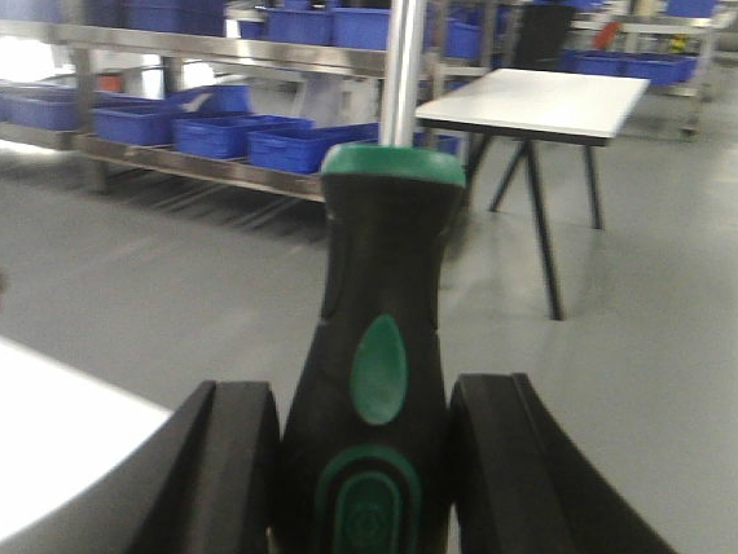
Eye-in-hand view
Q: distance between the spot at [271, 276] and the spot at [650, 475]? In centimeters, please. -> ~157.2 cm.
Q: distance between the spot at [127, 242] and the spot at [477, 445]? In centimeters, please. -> ~305.8 cm.
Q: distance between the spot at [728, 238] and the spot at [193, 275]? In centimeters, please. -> ~243.8 cm.
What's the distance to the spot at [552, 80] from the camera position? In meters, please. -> ~2.839 m.
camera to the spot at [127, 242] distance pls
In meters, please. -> ~2.932 m.
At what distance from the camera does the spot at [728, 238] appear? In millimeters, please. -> ~3027 mm.
